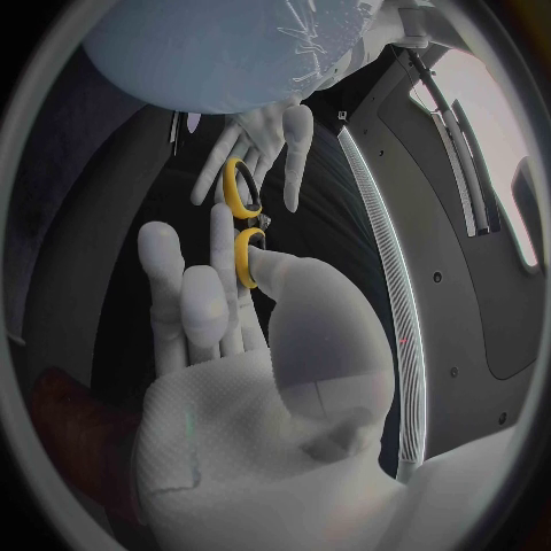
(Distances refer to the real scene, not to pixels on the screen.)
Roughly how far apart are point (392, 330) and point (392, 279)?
1.275 ft

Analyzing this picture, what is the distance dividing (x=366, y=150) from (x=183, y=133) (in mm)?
2336

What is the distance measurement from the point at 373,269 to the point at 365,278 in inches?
8.83

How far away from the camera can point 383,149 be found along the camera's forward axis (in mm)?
1388

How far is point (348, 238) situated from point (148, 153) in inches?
48.71

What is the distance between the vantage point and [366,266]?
45.49 inches

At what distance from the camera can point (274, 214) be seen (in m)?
0.78

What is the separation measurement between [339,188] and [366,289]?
0.80m

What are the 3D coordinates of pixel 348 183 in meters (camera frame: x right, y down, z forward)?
(0.877, -0.836, 1.513)

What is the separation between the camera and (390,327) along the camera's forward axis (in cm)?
111.5

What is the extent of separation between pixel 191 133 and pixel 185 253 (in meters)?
0.32

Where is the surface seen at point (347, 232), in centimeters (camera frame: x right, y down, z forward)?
(60.8, -27.2, 113.1)

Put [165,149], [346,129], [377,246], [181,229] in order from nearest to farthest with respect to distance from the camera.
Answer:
[165,149] < [181,229] < [377,246] < [346,129]

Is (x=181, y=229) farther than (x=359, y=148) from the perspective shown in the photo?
No

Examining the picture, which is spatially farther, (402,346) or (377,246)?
(377,246)

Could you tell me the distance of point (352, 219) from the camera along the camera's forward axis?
1261mm

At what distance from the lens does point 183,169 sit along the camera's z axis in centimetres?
58.6

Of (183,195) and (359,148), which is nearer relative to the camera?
(183,195)

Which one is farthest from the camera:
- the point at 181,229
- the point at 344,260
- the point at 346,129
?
the point at 346,129

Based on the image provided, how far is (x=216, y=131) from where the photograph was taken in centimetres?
76.4

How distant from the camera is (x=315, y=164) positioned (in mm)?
1206

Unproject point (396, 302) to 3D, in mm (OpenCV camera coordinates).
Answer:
(1168, 204, 1154)

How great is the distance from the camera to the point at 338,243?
3.317 feet
